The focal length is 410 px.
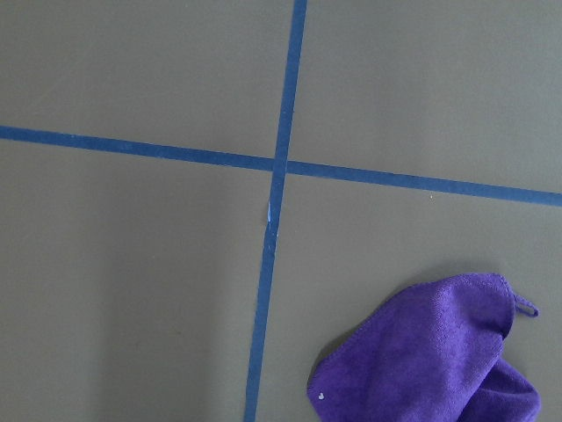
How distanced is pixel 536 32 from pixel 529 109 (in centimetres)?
6.1

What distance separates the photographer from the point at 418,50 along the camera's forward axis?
319 millimetres

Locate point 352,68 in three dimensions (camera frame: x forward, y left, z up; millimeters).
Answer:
(317, -55, 111)

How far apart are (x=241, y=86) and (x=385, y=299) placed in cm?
20.2

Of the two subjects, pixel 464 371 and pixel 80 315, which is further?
pixel 80 315

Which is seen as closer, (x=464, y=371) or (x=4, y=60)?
(x=464, y=371)

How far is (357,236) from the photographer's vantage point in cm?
32.0

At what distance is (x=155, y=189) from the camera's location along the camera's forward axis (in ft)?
1.033

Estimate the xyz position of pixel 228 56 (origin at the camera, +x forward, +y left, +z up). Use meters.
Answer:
(0.315, 0.041, 0.119)

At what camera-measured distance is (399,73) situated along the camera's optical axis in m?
0.319

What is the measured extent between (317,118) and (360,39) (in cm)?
7.0

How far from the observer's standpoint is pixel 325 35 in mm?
317

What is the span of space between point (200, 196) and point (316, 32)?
0.156m

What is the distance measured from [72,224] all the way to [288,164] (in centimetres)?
17.3

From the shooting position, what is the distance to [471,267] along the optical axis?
12.75 inches

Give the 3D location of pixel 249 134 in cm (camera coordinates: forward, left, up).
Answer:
(31.6, 2.5, 5.8)

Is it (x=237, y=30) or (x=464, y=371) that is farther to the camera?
(x=237, y=30)

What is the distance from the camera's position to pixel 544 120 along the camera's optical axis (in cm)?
32.2

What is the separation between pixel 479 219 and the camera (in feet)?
1.057

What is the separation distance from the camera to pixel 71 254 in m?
0.314

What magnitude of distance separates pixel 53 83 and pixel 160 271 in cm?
16.7
